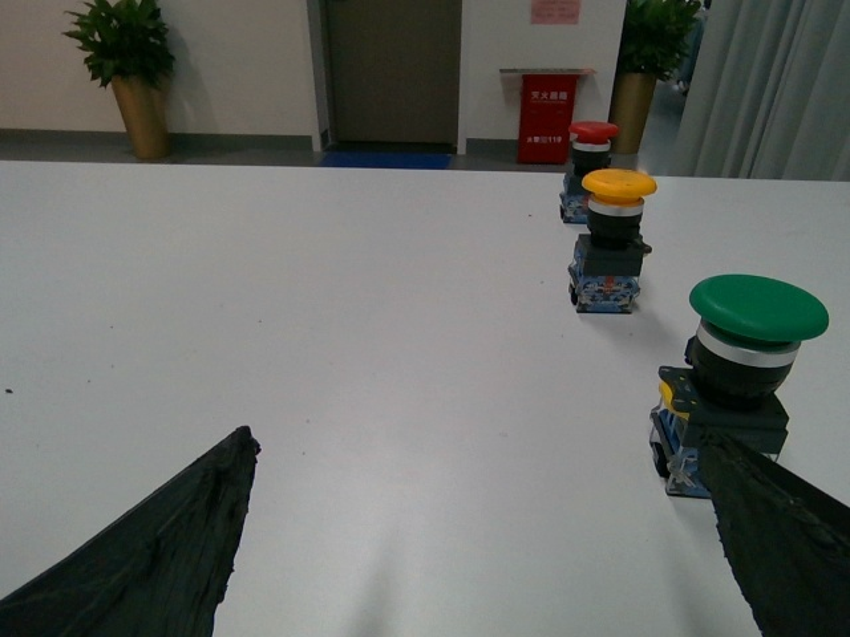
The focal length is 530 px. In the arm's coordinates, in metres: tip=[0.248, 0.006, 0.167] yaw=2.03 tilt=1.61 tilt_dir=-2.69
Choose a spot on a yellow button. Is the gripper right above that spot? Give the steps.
Yellow button: pixel (618, 186)
Going straight down, the gripper lands: below the image
Gap right in the image ~ 0.090 m
Gap up in the image ~ 0.191 m
Image right, in the arm's axes = (cos(yaw), sin(yaw)) = (cos(2.03), sin(2.03)) = (-0.443, 0.896)
Image up, in the arm's axes = (-sin(yaw), cos(yaw)) = (-0.896, -0.443)
Move = gap right * image right + gap up * image up = 0.090 * (-0.443, 0.896) + 0.191 * (-0.896, -0.443) = (-0.211, -0.004) m
New position = tip + move = (0.248, 0.006) + (-0.211, -0.004) = (0.037, 0.002) m
Length of the move = sqrt((-0.211)**2 + (-0.004)**2) = 0.211 m
Lined up (within 0.02 m)? 0.211 >= 0.02, so no
